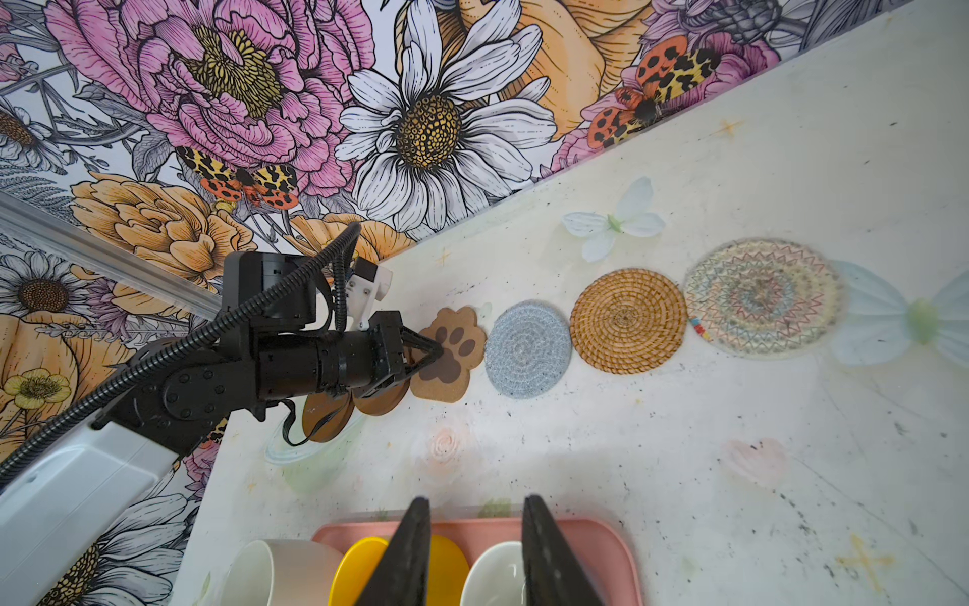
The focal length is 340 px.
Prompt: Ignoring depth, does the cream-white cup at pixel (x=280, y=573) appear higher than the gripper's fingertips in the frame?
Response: No

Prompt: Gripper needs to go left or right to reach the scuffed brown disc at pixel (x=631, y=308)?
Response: Right

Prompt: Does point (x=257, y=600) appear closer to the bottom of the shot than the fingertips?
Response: Yes

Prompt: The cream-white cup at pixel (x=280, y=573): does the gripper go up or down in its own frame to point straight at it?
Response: Down

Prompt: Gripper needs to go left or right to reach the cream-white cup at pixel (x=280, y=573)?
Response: Left

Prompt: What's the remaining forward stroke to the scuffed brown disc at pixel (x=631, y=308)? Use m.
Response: Approximately 0.244m

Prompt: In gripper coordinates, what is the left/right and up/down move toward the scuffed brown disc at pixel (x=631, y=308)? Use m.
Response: 0.159m right, then 0.054m down

